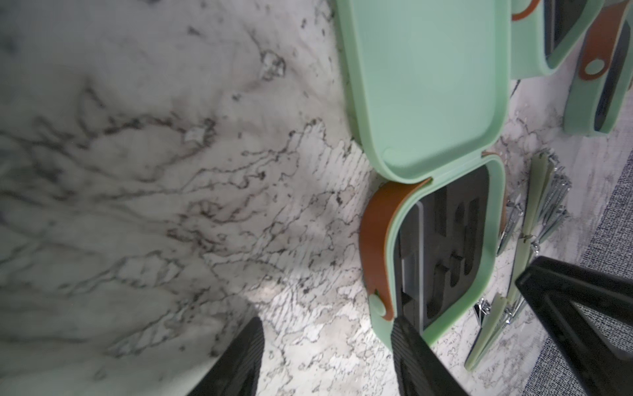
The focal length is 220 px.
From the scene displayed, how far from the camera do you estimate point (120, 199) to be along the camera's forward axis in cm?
6.2

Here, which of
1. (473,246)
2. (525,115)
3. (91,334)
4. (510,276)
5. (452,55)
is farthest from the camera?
(510,276)

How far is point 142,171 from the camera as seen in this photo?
2.48 inches

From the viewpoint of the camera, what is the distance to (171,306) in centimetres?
7.5

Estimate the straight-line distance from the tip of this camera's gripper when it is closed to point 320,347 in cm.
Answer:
3.2

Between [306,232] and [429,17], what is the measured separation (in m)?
0.098

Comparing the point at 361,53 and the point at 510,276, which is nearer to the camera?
the point at 361,53

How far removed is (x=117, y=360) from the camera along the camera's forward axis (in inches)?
2.80

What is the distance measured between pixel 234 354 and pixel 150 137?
0.067m

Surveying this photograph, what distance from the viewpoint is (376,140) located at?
0.091m

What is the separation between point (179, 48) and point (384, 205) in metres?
0.090

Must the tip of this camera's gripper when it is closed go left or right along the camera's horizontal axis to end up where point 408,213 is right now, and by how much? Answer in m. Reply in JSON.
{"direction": "right", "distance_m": 0.041}

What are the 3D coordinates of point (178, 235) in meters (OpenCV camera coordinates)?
(-0.047, 0.010, 0.071)

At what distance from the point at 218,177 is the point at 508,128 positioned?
20.0 cm

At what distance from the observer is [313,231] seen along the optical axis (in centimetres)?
9.8

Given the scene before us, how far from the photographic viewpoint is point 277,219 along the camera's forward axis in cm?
8.8

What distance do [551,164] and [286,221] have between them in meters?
0.262

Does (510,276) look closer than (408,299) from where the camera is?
No

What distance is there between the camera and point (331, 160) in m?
0.093

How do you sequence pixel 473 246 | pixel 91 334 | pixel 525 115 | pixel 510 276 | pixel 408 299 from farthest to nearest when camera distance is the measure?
pixel 510 276
pixel 525 115
pixel 473 246
pixel 408 299
pixel 91 334

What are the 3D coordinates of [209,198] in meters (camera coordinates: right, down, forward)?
(-0.038, -0.001, 0.074)

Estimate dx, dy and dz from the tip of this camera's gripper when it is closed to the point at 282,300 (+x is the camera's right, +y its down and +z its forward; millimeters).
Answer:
(-18, -9, 3)

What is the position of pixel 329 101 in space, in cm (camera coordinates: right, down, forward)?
(0.3, -3.7, 8.6)

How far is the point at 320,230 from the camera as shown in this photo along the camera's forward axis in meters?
0.100

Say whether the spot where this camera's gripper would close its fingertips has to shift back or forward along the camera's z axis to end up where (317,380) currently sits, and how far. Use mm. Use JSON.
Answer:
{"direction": "forward", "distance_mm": 28}

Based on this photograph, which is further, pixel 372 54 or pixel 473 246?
pixel 473 246

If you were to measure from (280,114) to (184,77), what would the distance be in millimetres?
29
